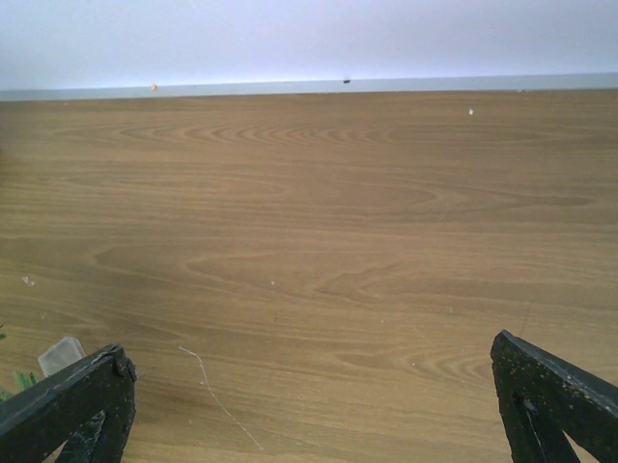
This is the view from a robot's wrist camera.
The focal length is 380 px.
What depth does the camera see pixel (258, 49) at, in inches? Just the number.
17.9
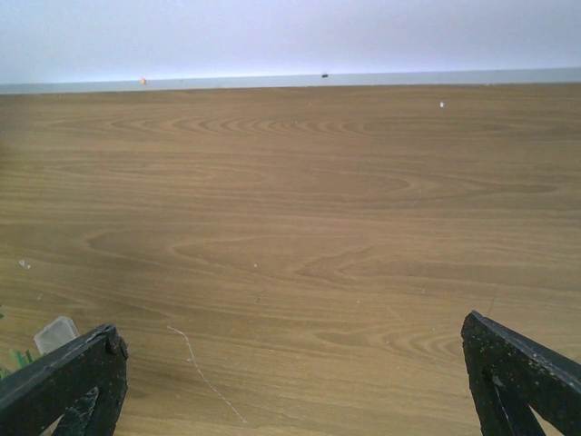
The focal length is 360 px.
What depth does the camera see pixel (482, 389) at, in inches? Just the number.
3.4
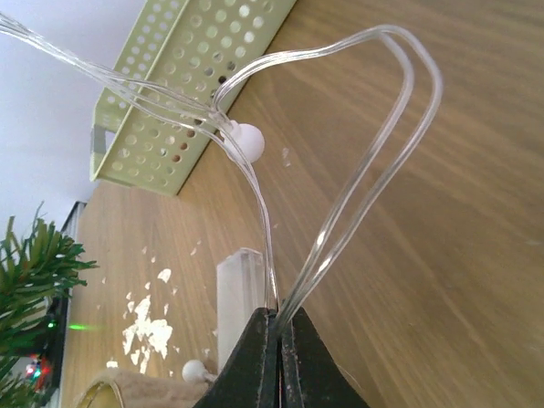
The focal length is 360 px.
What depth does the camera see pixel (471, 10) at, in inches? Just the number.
7.0
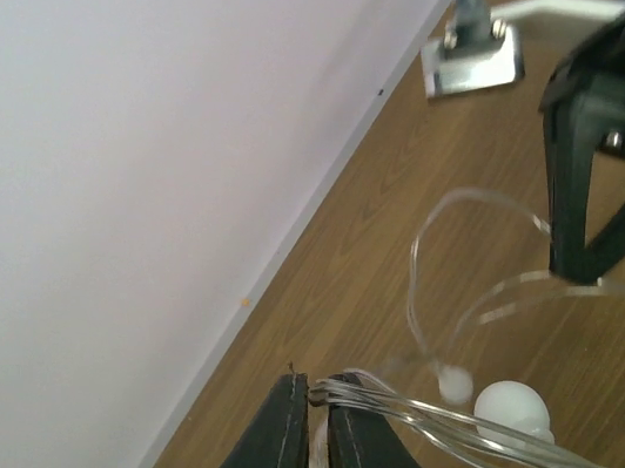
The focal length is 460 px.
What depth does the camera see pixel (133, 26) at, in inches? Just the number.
13.1
